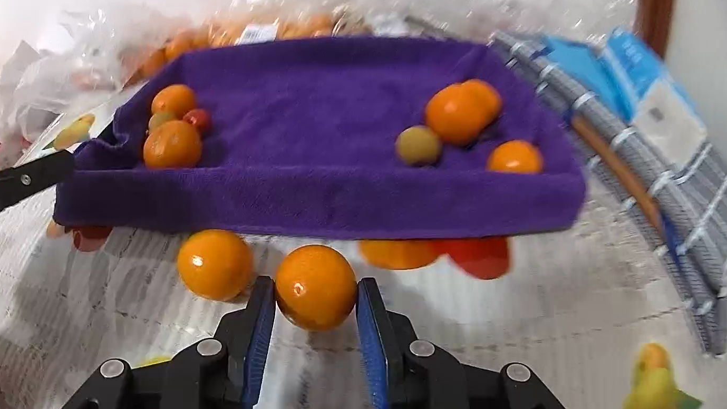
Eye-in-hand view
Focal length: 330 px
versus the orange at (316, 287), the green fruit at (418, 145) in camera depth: farther
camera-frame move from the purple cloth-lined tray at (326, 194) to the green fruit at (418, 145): 0.055 m to the right, 0.030 m up and 0.031 m forward
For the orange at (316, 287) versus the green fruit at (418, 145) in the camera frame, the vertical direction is down.
